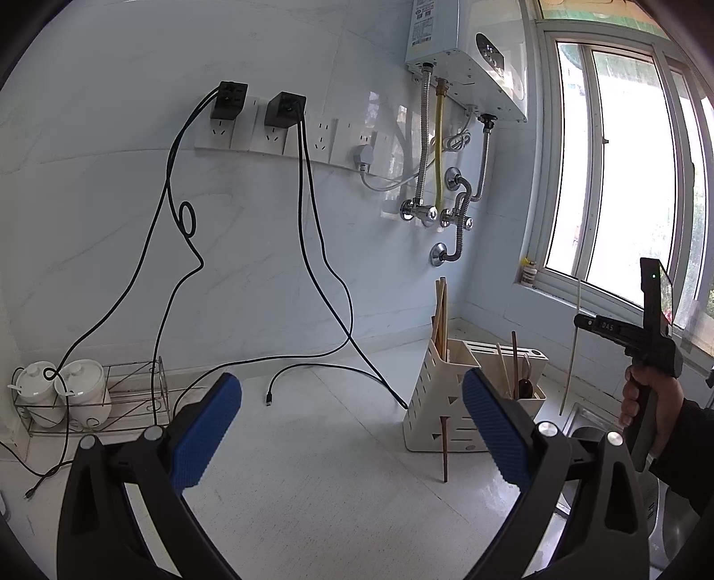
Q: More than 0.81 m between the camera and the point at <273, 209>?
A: no
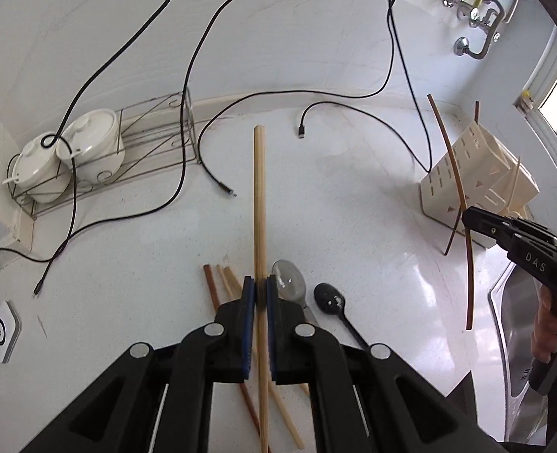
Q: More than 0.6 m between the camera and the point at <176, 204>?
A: no
